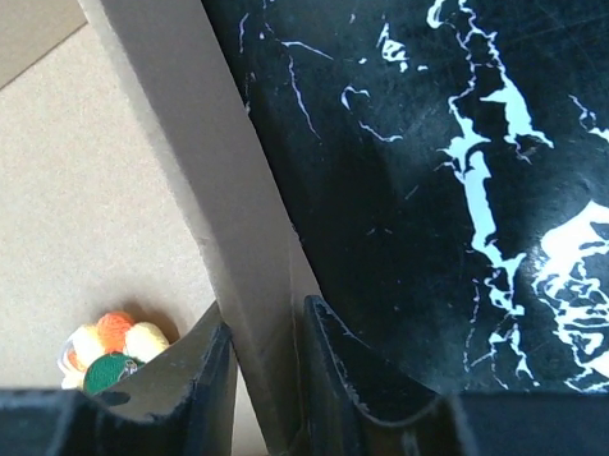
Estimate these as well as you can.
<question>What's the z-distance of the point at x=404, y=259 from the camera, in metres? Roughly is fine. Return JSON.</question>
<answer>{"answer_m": 0.16}</answer>
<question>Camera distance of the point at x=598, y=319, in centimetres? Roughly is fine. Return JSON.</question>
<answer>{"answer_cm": 14}</answer>
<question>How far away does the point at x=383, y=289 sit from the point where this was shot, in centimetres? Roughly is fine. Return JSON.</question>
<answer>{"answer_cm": 16}</answer>
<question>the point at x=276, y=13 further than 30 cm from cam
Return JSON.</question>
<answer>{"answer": false}</answer>
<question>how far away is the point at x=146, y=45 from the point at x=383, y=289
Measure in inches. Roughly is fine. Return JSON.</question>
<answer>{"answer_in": 4}</answer>
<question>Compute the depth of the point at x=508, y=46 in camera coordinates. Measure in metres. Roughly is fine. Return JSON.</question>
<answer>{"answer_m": 0.14}</answer>
